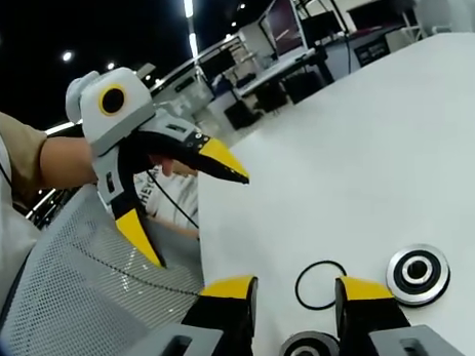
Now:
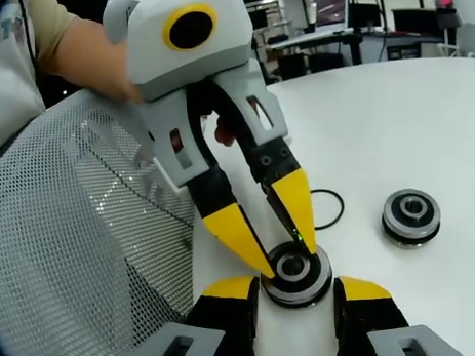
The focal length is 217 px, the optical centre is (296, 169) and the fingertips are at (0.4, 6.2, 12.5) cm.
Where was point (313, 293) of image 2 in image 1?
out of view
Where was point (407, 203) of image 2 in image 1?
[410, 267]
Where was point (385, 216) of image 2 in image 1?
[390, 287]
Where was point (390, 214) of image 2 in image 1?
[394, 286]
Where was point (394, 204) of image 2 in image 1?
[396, 273]
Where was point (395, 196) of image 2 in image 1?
[396, 262]
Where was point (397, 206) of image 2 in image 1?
[400, 275]
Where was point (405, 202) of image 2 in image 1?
[407, 266]
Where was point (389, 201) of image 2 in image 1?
[390, 270]
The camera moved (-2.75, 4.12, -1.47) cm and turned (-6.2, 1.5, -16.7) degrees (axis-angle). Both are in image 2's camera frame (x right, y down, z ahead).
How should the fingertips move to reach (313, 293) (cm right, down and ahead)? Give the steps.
Match in image 1: out of view, so can't triangulate
Estimated depth ≈ 10.3 cm
Right of the camera ≈ 0.9 cm
Down from the camera ≈ 6.7 cm
Offset = (right, down, depth) - fingertips = (0.9, 6.7, 10.3) - (0.4, 6.2, 12.5) = (0.5, 0.5, -2.2) cm
Is that point where the fingertips would close? yes
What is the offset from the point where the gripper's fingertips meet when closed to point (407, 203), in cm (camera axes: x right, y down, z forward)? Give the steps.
Match in image 1: (410, 267)
Lens distortion: too large to triangulate
Estimated depth ≈ 13.3 cm
Right of the camera ≈ 7.6 cm
Down from the camera ≈ 2.3 cm
Offset = (right, down, depth) - fingertips = (7.6, 2.3, 13.3) - (0.4, 6.2, 12.5) = (7.2, -3.9, 0.8) cm
Is that point where the fingertips would close? no
